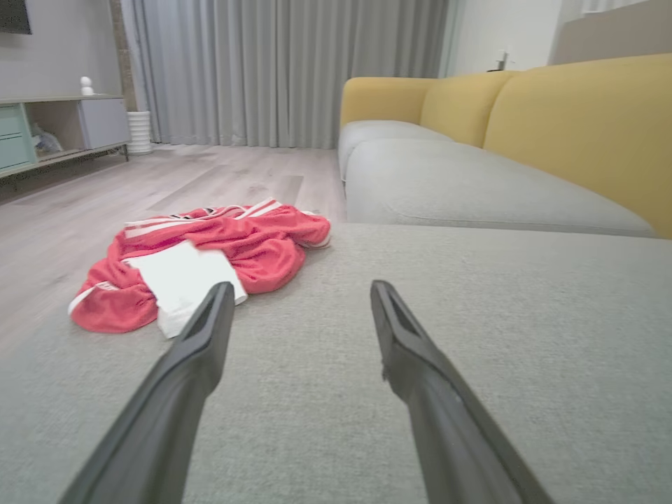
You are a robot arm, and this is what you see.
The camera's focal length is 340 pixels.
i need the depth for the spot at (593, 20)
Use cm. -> 144.7 cm
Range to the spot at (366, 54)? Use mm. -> 3460 mm
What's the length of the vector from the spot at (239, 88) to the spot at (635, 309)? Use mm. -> 3881 mm
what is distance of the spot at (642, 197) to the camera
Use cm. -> 80.4 cm
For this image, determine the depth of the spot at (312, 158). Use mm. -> 3176 mm
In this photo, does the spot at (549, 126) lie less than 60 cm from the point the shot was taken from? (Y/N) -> N
